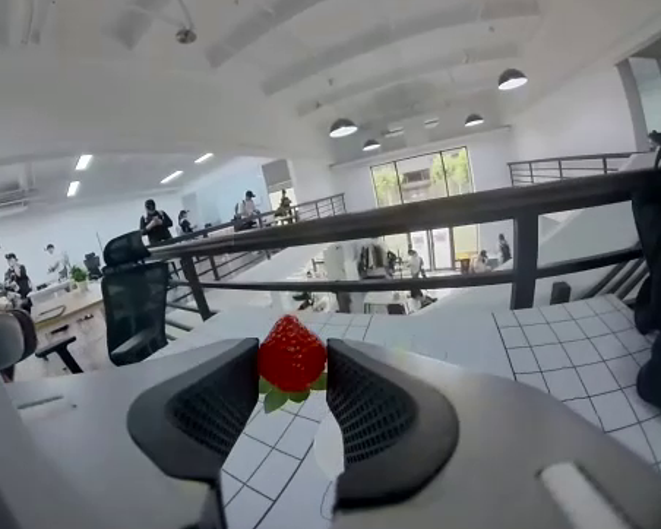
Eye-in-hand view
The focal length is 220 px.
The red strawberry at [293, 354] sits 0.1 metres from the camera.
The surface at [233, 323] lies at roughly 0.7 metres from the camera.
The range from the camera to the surface at [242, 103] is 3.2 metres.
The image puts the surface at [383, 86] at a depth of 4.1 metres.
Seen from the camera, of the surface at [205, 54] and the surface at [467, 278] the further one is the surface at [205, 54].
In camera coordinates, the surface at [253, 44] has a depth of 2.2 metres.
In this image, the depth of the surface at [408, 57] is roughly 3.2 metres.
